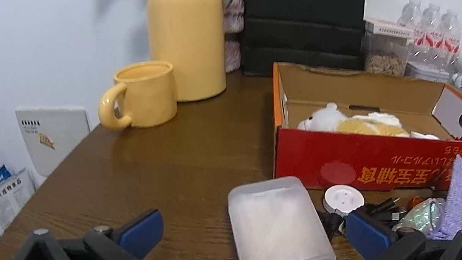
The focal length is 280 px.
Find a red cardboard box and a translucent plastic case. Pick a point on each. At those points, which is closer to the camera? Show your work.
Red cardboard box: pixel (368, 164), depth ~ 26.4 cm
Translucent plastic case: pixel (277, 235), depth ~ 18.4 cm
Comparison: 18.4 < 26.4
Answer: translucent plastic case
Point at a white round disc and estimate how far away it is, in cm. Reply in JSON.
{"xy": [343, 200], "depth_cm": 26.0}
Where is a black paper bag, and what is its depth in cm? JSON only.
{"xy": [304, 5], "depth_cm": 53.6}
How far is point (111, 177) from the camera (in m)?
0.30
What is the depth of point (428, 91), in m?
0.44
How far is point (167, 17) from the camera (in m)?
0.41
